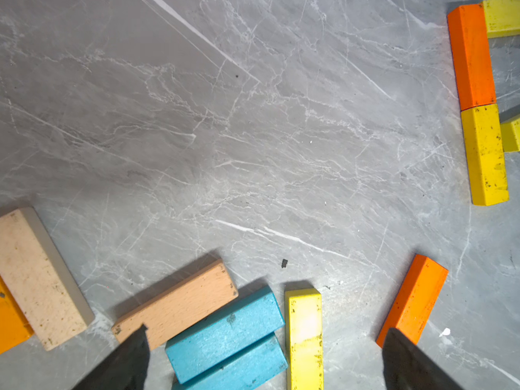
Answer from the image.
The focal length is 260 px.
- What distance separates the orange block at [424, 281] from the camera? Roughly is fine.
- about 0.24 m
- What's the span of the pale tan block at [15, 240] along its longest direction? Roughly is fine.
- about 0.09 m
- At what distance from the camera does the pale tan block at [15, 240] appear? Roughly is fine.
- about 0.17 m
